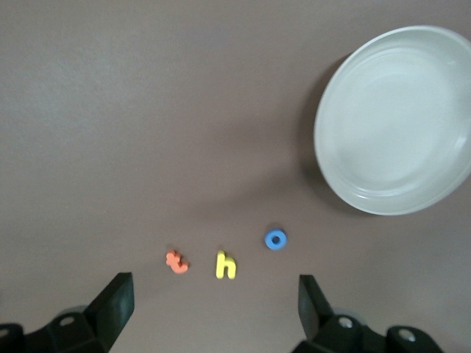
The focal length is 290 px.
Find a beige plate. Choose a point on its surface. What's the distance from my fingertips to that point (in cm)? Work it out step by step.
Where the fingertips would meet: pixel (218, 281), depth ≈ 16.4 cm
Beige plate: pixel (397, 120), depth ≈ 31.9 cm
Forward = object depth − fingertip depth = 31.9 − 16.4 = 15.5 cm
Right of the fingertips ≈ 19.2 cm
Down from the fingertips ≈ -12.4 cm
Total distance = √(forward² + right² + down²) = √(15.5² + 19.2² + (-12.4)²) = 27.6 cm
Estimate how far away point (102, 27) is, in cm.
27.1
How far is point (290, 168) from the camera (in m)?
0.326
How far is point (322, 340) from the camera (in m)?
0.095
